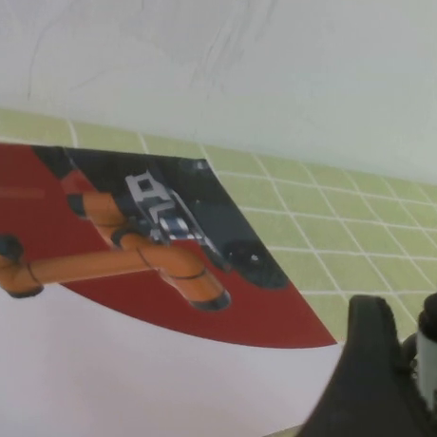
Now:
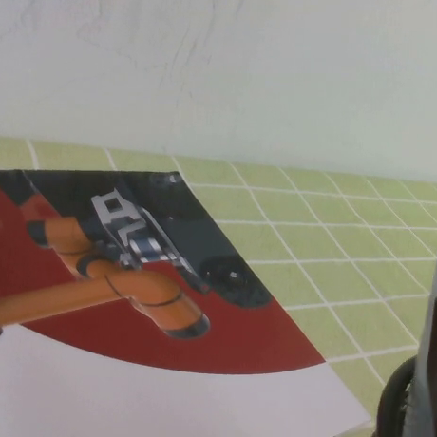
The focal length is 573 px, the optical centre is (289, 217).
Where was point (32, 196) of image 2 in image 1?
[72, 171]
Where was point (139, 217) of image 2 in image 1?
[168, 198]
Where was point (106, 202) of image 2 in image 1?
[139, 182]
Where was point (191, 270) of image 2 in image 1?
[215, 250]
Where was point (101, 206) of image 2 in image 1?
[134, 185]
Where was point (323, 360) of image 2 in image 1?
[335, 342]
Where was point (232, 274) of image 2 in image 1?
[253, 256]
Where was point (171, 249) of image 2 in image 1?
[197, 229]
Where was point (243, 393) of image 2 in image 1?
[260, 364]
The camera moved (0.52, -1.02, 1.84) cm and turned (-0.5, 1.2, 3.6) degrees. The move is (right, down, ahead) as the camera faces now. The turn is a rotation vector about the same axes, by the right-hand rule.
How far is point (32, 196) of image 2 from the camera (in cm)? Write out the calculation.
In image 1: (72, 171)
Lens distortion: small
Corrected for the turn = (72, 171) rotated by (0.5, -1.2, -3.6) degrees = (55, 180)
Shift in x = 55 - 32 = 23 px
Pixels from centre = 55 - 289 = -234 px
Depth = (focal length * move right - pixels from centre * move ahead) / shift = (573 * 0.52 - (-234) * 1.84) / 23 = (297.96 - (-430.56)) / 23 = 728.52 / 23 = 31.7 cm
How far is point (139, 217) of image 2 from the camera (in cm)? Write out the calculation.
In image 1: (168, 198)
Lens distortion: small
Corrected for the turn = (168, 198) rotated by (0.5, -1.2, -3.6) degrees = (154, 201)
Shift in y = 201 - 217 = -16 px
Pixels from centre = 201 - 217 = -16 px
Depth = (focal length * move down - pixels from centre * move ahead) / shift = (573 * (-1.02) - (-16) * 1.84) / (-16) = (-584.46 - (-29.44)) / (-16) = -555.02 / (-16) = 34.7 cm
